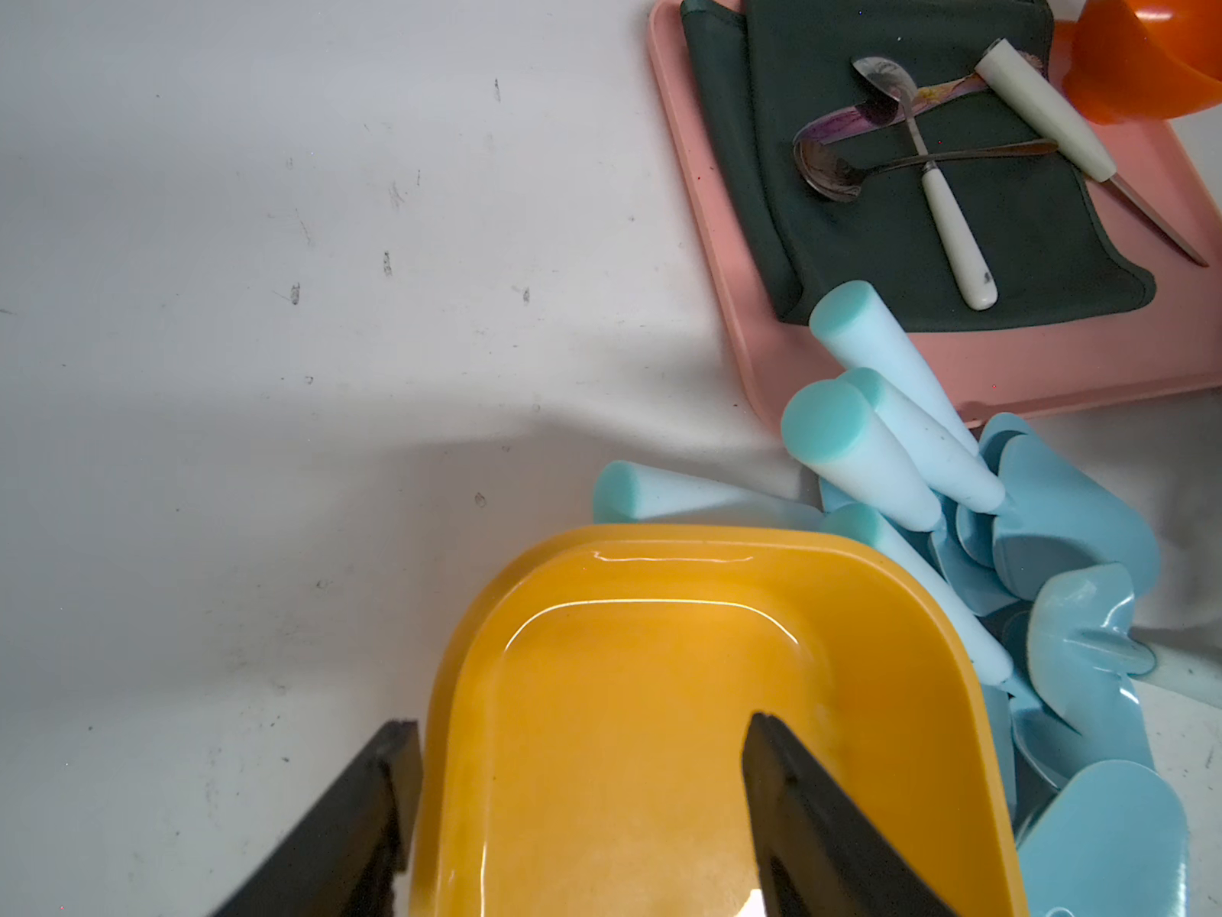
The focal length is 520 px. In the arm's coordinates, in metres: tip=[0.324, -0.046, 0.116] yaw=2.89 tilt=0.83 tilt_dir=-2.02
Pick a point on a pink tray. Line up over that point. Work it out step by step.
Pink tray: at (1068, 358)
Spot straight below the gripper: (529, 692)
Error right in the picture ≈ 0.305 m
Error up in the picture ≈ 0.159 m
Picture right, in the arm's axes = (cos(yaw), sin(yaw)) = (cos(2.89), sin(2.89)) = (-0.969, 0.249)
Picture up, in the arm's axes = (-sin(yaw), cos(yaw)) = (-0.249, -0.969)
Move = error right × picture right + error up × picture up = 0.305 × (-0.969, 0.249) + 0.159 × (-0.249, -0.969) = (-0.335, -0.078) m
New position = tip + move = (0.324, -0.046) + (-0.335, -0.078) = (-0.011, -0.124) m
Distance to move = √((-0.335)² + (-0.078)²) = 0.344 m
Already lined up (within 0.02 m)? 0.344 ≥ 0.02, so no
